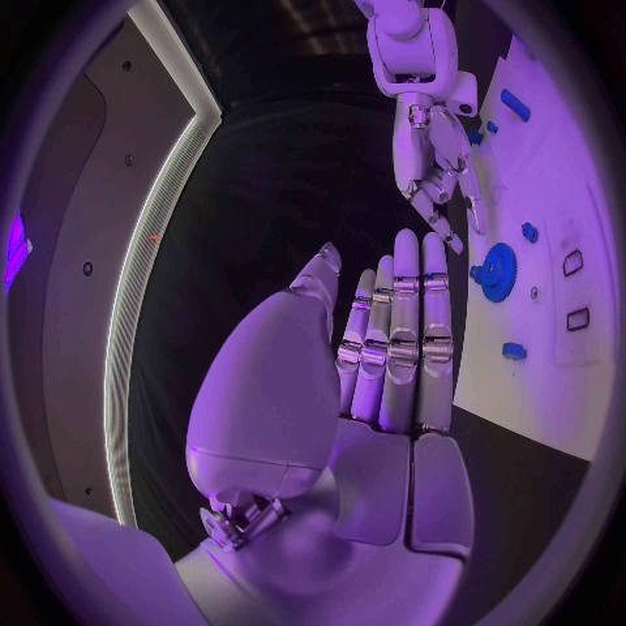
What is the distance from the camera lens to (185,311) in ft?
2.649

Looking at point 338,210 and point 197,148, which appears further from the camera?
point 197,148

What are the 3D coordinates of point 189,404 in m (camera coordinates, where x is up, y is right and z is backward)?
(-0.374, -0.644, -0.729)

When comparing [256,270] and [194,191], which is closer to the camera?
[256,270]

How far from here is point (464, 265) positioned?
0.246 m

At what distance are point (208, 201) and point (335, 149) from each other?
30.67 inches

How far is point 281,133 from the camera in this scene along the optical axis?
813 millimetres

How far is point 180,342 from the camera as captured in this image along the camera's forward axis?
79.4 centimetres

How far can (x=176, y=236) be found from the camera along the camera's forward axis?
3.052 feet

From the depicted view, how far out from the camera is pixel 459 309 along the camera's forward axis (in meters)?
0.239

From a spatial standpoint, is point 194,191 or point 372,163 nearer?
point 372,163

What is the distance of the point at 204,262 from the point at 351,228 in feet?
2.443

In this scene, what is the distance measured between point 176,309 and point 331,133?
1140 millimetres

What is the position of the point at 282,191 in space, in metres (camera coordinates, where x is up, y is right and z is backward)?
(0.455, -0.152, -0.737)

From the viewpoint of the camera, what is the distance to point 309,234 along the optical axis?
0.669 meters

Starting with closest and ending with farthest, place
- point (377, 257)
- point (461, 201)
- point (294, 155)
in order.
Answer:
1. point (461, 201)
2. point (377, 257)
3. point (294, 155)

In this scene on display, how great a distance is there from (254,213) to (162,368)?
2.988 ft

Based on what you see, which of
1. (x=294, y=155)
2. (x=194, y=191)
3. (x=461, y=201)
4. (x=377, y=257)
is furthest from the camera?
(x=194, y=191)

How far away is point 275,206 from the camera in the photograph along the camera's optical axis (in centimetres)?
73.2

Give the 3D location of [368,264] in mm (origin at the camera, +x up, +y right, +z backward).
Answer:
(141, 187, -598)

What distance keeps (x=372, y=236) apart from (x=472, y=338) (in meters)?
0.475

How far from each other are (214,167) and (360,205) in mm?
1018

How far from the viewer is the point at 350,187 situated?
655 millimetres
